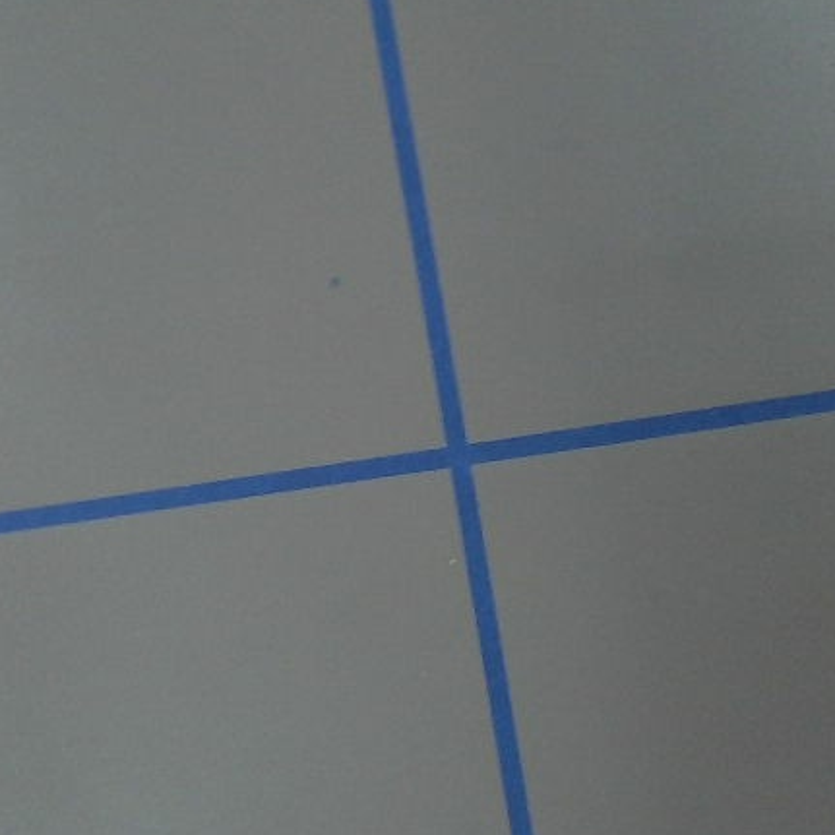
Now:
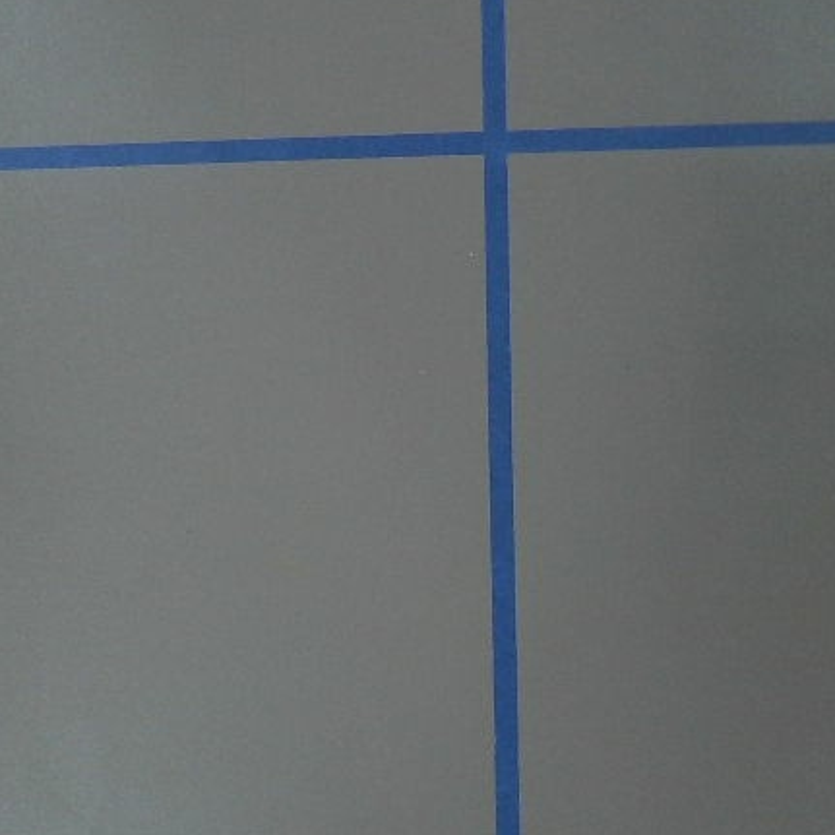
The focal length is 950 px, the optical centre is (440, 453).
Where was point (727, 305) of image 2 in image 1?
[596, 650]
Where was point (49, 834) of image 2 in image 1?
out of view
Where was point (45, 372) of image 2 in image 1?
out of view
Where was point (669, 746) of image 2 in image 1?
out of view
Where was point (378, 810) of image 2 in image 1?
out of view
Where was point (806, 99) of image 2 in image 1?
[633, 446]
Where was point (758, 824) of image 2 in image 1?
out of view
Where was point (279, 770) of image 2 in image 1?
out of view
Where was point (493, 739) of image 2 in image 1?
out of view
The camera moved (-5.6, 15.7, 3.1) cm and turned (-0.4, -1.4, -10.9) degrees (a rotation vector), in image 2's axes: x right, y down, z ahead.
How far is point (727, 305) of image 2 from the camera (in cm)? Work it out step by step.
Match in image 1: (596, 650)
Lens distortion: small
With the camera's turn undone = (596, 650) rotated by (0.4, 1.4, 10.9) degrees = (580, 672)
Shift in y = 672 - 305 = 367 px
Pixels from centre = 672 - 453 = 219 px
Depth = (focal length * move down - pixels from centre * move ahead) / shift = (950 * 15.7 - 219 * 3.1) / 367 = (14915 - 678.9) / 367 = 14236.1 / 367 = 38.8 cm
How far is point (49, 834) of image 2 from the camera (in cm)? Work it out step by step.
Match in image 1: out of view, so can't triangulate
Depth by eye: about 39.0 cm
